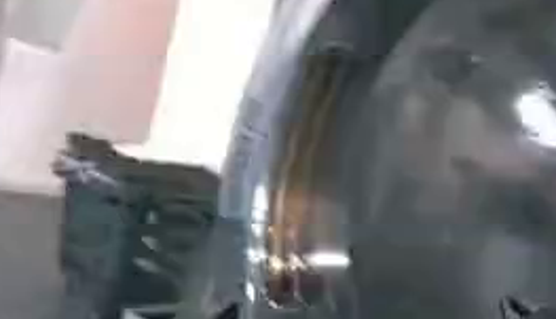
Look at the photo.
How far from the camera would you say the surface at (457, 113) is? (Unit: inches) Use a full sentence.
The surface at (457, 113) lies at roughly 18.0 inches from the camera.
Tell me the distance from the viewpoint to the surface at (436, 7). (Unit: inches) Use a full sentence.
The range from the camera to the surface at (436, 7) is 17.5 inches.
Looking at this photo, what's the depth of the surface at (345, 26)? (Unit: inches) Use a full sentence.
Looking through the camera, the surface at (345, 26) is about 18.4 inches away.
What's the distance to the surface at (385, 254) from the camera position? (Unit: inches) Use a full sentence.
The camera is separated from the surface at (385, 254) by 19.3 inches.
What distance is the surface at (237, 155) from the camera at? (Unit: inches) Use a full sentence.
The image puts the surface at (237, 155) at a depth of 20.6 inches.
how far apart the surface at (394, 148) and the surface at (457, 113)
(Unit: inches) Use a full sentence.
A straight line from the surface at (394, 148) to the surface at (457, 113) would be 2.1 inches long.
Depth reading at the surface at (398, 70)? (Unit: inches) Use a full sentence.
By my estimate, the surface at (398, 70) is 18.6 inches from the camera.
